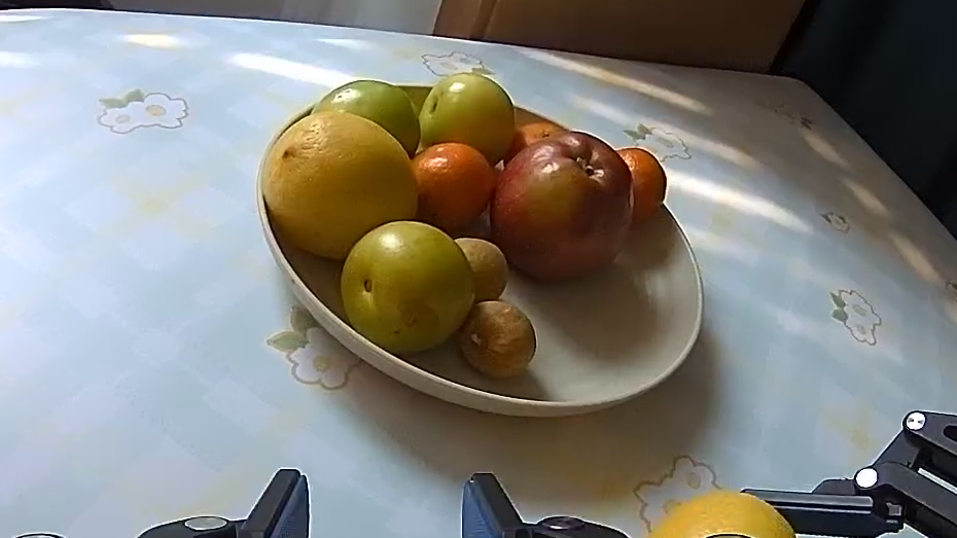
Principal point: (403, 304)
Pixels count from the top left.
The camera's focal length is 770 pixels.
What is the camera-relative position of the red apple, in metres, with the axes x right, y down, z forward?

0.071, -0.045, 0.293

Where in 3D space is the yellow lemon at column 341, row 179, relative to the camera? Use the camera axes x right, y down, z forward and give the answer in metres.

-0.015, -0.046, 0.273

